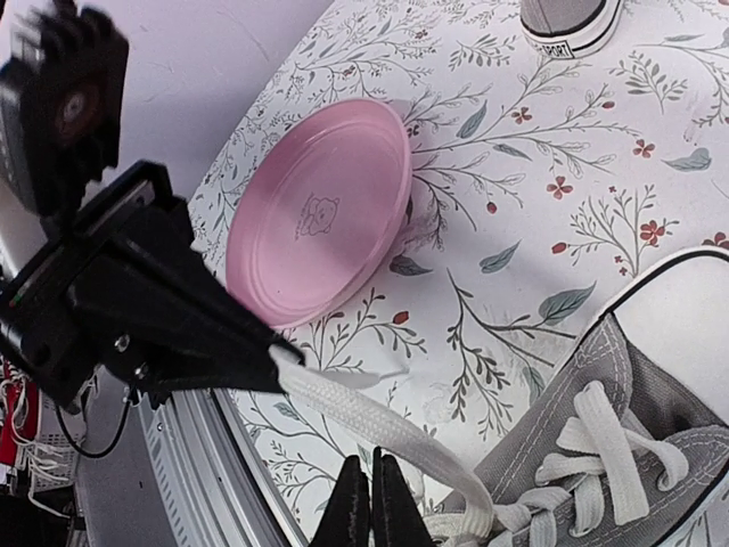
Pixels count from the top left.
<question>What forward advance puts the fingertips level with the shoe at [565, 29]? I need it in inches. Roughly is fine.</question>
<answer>7 in</answer>
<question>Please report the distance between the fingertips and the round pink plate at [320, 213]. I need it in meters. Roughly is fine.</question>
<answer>0.24 m</answer>
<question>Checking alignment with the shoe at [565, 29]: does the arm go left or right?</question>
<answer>Right</answer>
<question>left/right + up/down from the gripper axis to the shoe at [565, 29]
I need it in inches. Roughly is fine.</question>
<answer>5 in right, then 6 in up</answer>
